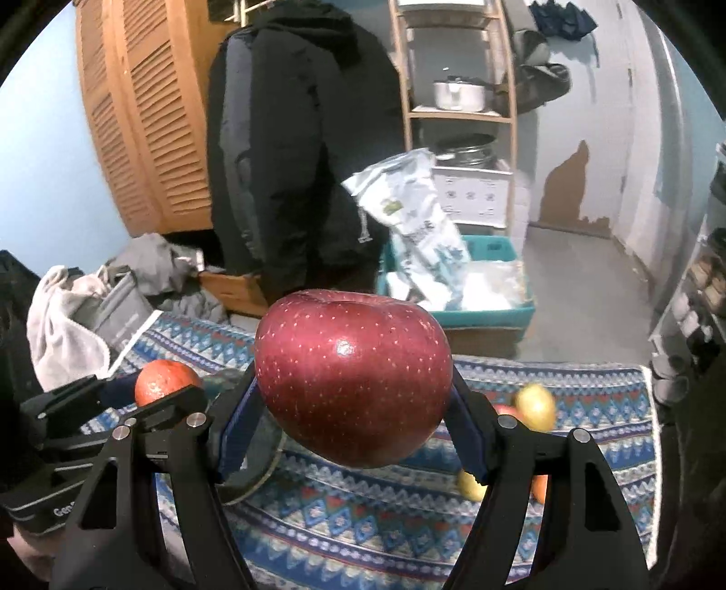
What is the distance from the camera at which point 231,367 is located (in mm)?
494

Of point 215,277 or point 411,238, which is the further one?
point 215,277

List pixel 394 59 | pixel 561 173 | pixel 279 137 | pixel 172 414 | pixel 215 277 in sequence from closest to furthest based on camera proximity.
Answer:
pixel 172 414, pixel 279 137, pixel 394 59, pixel 215 277, pixel 561 173

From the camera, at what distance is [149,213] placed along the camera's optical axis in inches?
35.11

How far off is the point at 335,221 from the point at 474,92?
527 millimetres

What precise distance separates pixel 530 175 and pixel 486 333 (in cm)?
72.7

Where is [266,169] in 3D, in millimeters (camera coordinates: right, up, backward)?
(-183, 268, -543)

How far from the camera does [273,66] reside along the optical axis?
1.449 ft

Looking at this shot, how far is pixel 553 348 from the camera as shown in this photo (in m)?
0.790

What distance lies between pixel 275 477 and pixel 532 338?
92.6 centimetres

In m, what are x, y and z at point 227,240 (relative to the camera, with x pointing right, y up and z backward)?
(-0.353, 0.152, -0.734)

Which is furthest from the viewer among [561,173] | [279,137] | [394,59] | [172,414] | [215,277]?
[561,173]

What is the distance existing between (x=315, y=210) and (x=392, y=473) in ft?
1.894

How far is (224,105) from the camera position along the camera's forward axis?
526 mm

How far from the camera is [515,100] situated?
1.603ft

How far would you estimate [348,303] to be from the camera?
0.084m

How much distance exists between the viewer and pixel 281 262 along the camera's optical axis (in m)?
0.671

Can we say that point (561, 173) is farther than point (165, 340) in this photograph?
Yes

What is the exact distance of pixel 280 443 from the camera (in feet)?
1.074

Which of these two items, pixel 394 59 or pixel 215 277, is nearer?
pixel 394 59

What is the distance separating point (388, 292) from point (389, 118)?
18.55 inches

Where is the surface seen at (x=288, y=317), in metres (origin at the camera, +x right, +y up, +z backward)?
(-0.020, -0.008, -0.087)

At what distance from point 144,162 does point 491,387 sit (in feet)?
3.917
